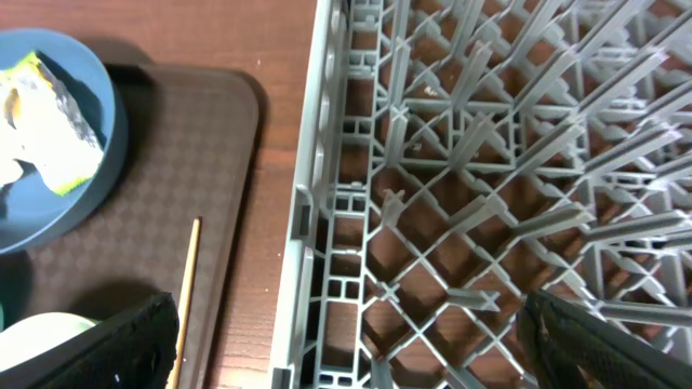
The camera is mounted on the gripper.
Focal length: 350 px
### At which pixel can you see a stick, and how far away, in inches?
(183, 297), 11 in

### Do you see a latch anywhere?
Nope.

